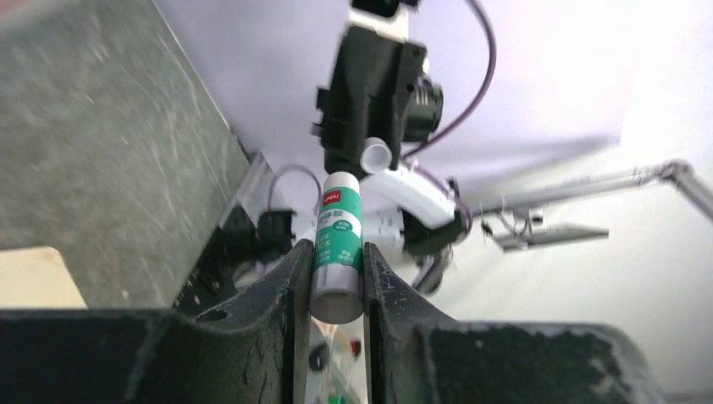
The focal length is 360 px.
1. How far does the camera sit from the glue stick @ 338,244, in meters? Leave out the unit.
0.135
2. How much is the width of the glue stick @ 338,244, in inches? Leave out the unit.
0.7
